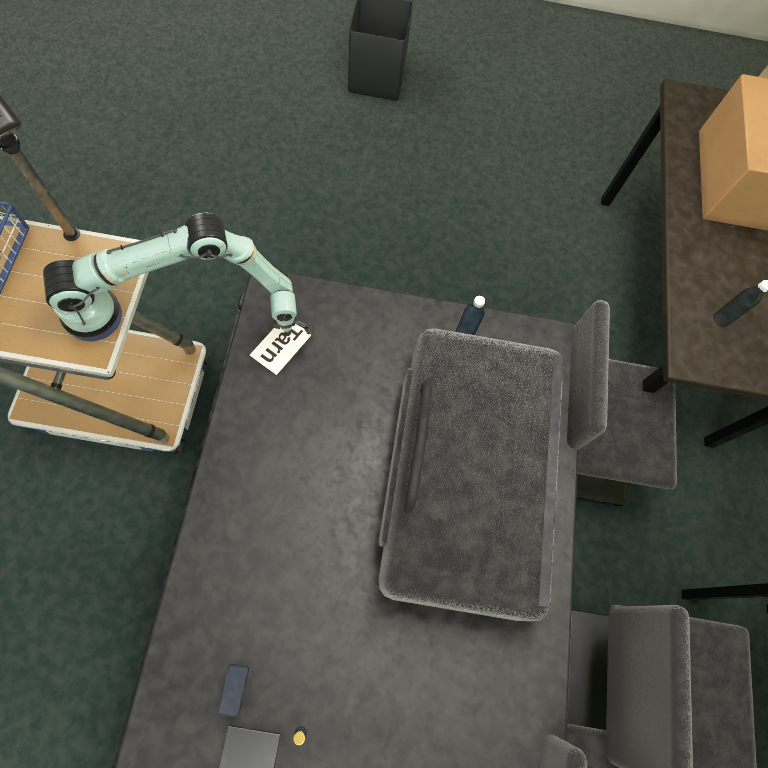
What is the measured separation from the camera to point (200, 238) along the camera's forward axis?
1609mm

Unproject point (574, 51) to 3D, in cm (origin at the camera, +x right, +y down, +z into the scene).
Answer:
(118.0, -205.9, 378.7)

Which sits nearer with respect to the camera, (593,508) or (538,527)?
(538,527)

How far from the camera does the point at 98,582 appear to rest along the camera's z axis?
2.511 m

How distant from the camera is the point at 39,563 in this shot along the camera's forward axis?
8.268 ft

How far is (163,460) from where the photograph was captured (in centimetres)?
270.7

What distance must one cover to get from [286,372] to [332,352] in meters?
0.176

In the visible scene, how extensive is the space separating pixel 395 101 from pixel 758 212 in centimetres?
205.9

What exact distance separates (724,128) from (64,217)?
241.6 centimetres

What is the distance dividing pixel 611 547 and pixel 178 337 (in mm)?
2113

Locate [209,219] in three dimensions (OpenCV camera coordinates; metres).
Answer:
(-0.466, -0.439, 1.631)

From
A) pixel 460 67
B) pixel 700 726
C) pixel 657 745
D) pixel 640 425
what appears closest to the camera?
pixel 657 745

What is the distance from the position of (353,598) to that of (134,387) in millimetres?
1429

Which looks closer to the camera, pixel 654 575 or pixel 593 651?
pixel 593 651

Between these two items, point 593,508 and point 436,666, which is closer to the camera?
point 436,666

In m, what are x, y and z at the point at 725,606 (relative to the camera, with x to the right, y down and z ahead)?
(1.488, 0.969, 2.664)

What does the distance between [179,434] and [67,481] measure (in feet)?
1.761

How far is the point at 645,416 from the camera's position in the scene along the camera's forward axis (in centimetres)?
240.5

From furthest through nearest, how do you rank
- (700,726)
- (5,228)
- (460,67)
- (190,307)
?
(460,67)
(190,307)
(700,726)
(5,228)

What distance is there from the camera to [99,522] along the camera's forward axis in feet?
8.512

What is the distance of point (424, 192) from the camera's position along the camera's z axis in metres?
3.325

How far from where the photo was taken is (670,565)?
8.888ft

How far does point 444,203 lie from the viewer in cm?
330.9
